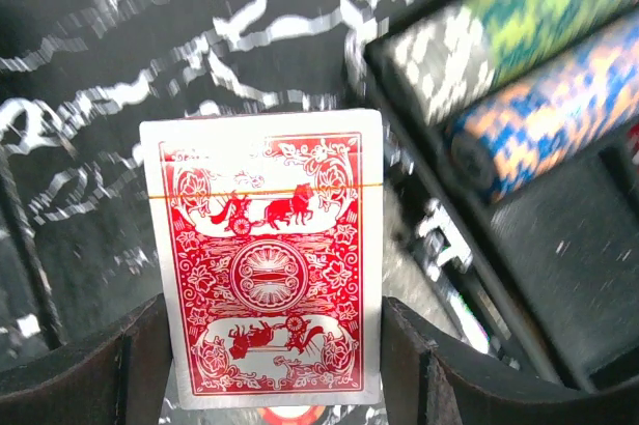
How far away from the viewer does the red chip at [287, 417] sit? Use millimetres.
Somewhere near 232 millimetres.

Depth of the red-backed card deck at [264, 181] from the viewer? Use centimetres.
The red-backed card deck at [264, 181] sits about 12.3 centimetres away.

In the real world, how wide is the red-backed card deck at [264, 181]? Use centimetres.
The red-backed card deck at [264, 181]: about 6.3 centimetres.

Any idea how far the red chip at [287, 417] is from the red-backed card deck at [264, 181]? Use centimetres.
That's roughly 15.1 centimetres.

